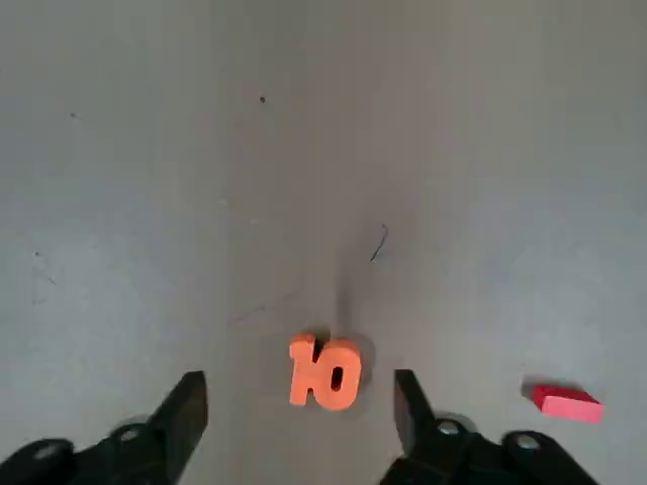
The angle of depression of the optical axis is 82 degrees.
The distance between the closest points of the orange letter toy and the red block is 9.7 cm.
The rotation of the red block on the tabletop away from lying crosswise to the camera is 7 degrees.
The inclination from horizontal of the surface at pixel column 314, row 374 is 3 degrees.
